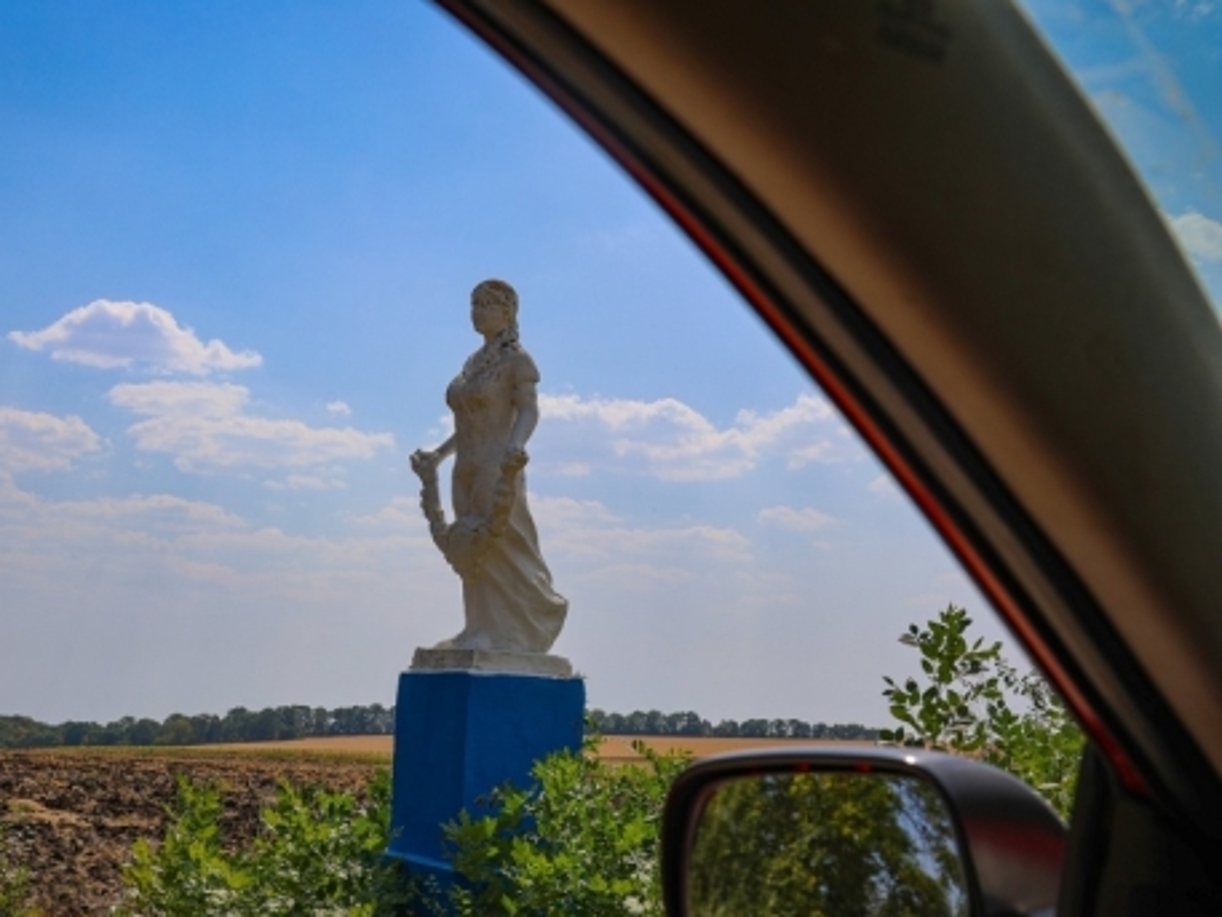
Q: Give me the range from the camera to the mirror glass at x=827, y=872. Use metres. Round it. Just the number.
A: 1.30
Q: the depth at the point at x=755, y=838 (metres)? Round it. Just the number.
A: 1.33
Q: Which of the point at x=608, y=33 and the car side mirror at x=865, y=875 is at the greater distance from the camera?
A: car side mirror at x=865, y=875
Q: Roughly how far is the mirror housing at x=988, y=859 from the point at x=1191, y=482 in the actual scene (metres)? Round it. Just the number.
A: 0.23
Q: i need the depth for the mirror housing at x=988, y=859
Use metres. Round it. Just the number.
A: 1.13
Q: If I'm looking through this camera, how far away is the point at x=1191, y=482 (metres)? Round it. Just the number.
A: 1.02
